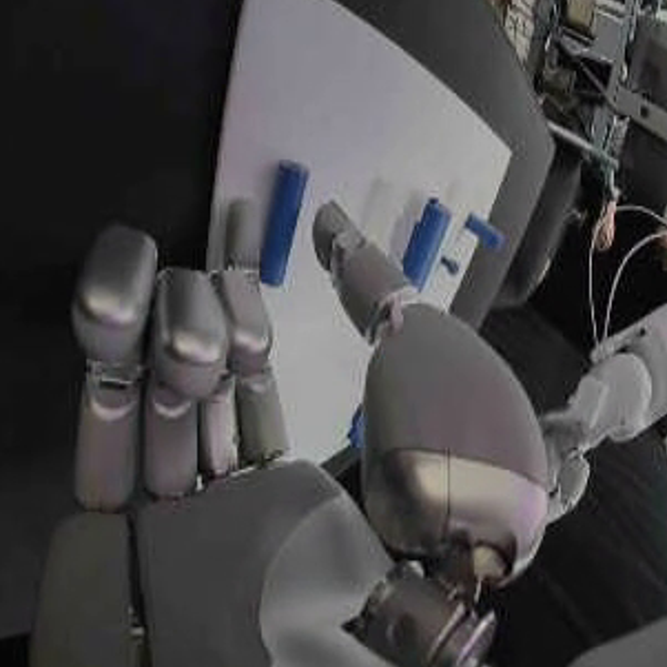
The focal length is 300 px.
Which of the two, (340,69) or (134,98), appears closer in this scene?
(134,98)

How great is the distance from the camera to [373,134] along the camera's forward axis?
16.0 cm

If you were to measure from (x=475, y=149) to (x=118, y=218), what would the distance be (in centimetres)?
29.9

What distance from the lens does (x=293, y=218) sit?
13.3cm

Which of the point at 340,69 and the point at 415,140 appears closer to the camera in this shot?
the point at 340,69

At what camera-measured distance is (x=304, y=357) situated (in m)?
0.234

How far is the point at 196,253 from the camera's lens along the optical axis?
0.433 ft

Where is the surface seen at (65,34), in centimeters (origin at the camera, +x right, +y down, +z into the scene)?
(-8.8, -7.9, 5.0)

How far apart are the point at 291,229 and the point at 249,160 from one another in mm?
33

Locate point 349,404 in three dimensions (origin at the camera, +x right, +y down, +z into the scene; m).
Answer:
(0.019, 0.068, 0.356)

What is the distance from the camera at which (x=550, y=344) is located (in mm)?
2420

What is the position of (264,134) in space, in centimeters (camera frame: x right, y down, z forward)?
(-3.0, -7.2, 11.8)

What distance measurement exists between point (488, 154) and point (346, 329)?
0.731 ft

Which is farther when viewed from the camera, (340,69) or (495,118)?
(495,118)

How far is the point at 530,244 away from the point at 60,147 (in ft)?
5.386

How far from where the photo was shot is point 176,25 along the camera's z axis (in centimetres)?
7.4

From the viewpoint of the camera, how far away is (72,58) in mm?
56

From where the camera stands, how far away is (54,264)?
0.287 ft

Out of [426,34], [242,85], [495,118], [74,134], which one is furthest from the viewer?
[495,118]

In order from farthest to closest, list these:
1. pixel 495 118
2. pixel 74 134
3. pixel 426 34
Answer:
1. pixel 495 118
2. pixel 426 34
3. pixel 74 134

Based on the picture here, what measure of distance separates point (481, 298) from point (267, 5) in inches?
24.93

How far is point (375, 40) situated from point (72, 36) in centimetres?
14.3

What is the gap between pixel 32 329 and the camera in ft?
0.300
